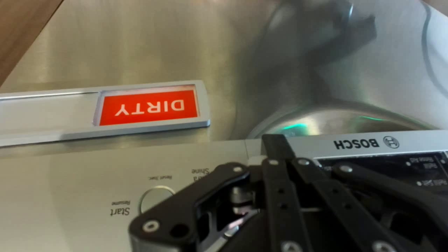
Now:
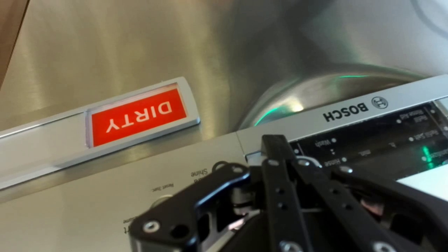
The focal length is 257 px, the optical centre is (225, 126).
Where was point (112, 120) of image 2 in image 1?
[123, 106]
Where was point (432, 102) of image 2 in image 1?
[443, 152]
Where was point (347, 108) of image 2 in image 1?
[358, 141]
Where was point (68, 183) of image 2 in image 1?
[64, 155]
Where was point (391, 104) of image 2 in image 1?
[402, 146]
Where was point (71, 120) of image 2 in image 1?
[83, 97]
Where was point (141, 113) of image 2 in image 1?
[153, 105]
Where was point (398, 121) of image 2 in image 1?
[407, 163]
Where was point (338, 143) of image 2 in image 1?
hidden
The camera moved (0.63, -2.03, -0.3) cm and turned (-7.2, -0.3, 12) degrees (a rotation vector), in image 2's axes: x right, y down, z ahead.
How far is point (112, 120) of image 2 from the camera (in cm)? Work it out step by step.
In image 1: (123, 106)
Lens distortion: small
With the camera's turn undone = (123, 106) rotated by (7.2, 0.3, -12) degrees = (118, 95)
Parallax in y = 95 - 120 = -25 px
Pixels from centre = 95 - 126 = -31 px
Depth = (focal length * move down - pixels from centre * move ahead) / parallax = (257 * (-2.03) - (-31) * (-0.3)) / (-25) = (-521.71 - 9.3) / (-25) = -531.01 / (-25) = 21.2 cm
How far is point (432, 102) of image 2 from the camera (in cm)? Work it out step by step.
In image 1: (443, 152)
Lens distortion: small
With the camera's turn undone = (443, 152) rotated by (7.2, 0.3, -12) degrees = (444, 73)
Parallax in y = 73 - 102 = -29 px
Pixels from centre = 73 - 126 = -53 px
Depth = (focal length * move down - pixels from centre * move ahead) / parallax = (257 * (-2.03) - (-53) * (-0.3)) / (-29) = (-521.71 - 15.9) / (-29) = -537.61 / (-29) = 18.5 cm
